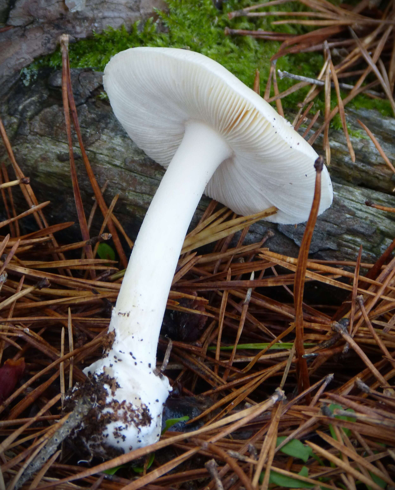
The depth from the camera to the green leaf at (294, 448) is 11.8 centimeters.
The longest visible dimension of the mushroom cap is 8.0 centimeters.
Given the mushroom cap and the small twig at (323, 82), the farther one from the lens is the small twig.
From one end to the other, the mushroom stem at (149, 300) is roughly 10.2 centimeters.
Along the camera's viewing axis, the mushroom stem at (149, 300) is 14.2 centimeters out.
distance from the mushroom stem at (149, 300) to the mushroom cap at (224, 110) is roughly 5.9 centimeters
